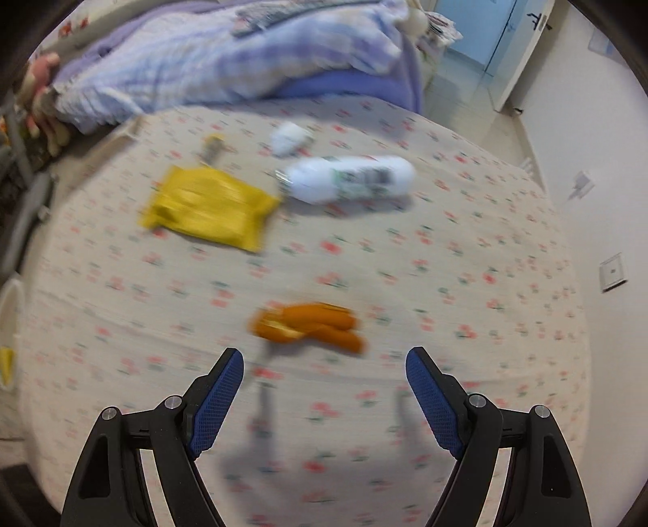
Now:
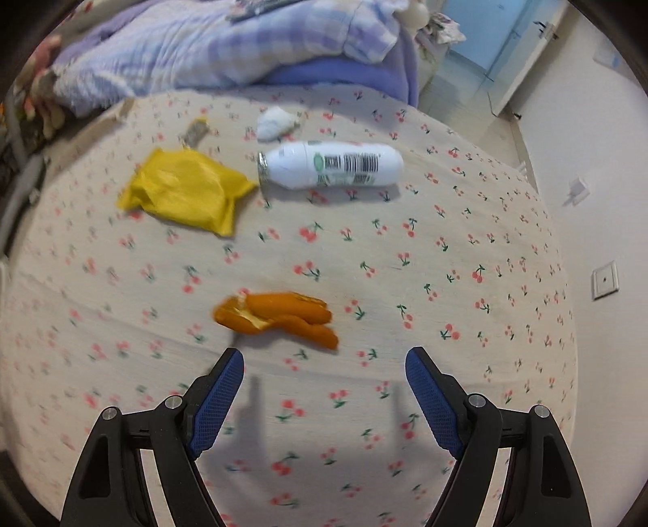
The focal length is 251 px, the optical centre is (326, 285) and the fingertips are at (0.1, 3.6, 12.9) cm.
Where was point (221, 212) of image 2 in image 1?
[245, 228]
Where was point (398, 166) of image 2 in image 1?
[410, 177]
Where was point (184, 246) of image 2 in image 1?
[211, 262]
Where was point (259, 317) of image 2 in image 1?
[289, 326]
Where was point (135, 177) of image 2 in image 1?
[155, 195]
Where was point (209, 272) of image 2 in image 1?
[238, 287]
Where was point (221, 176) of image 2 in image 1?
[242, 192]
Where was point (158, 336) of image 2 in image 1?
[191, 349]
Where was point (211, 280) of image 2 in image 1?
[240, 294]
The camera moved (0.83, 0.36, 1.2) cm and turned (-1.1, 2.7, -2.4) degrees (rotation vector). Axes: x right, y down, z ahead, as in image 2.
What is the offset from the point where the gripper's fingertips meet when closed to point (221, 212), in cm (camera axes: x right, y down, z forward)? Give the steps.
Same point in image 1: (245, 228)
Lens distortion: too large to triangulate
Depth ~ 16.0 cm
Right of the camera ~ -7.3 cm
Down from the camera ~ -5.1 cm
Offset = (right, down, depth) - fingertips = (-7.3, -5.1, 16.0) - (0.1, 3.6, 12.9) = (-7.4, -8.7, 3.1) cm
Between the fingers? no
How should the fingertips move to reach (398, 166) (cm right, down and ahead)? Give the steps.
Same point in image 1: (410, 177)
Lens distortion: too large to triangulate
Depth ~ 18.2 cm
Right of the camera ~ 5.9 cm
Down from the camera ~ -9.7 cm
Offset = (right, down, depth) - fingertips = (5.9, -9.7, 18.2) - (0.1, 3.6, 12.9) = (5.8, -13.3, 5.3) cm
Between the fingers? no
